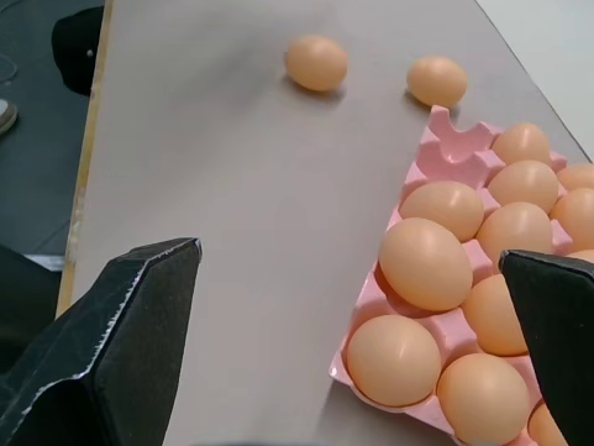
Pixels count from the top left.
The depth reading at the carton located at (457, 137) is 35.0 cm.
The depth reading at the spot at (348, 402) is 22.4 cm.
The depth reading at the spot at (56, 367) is 5.8 cm.
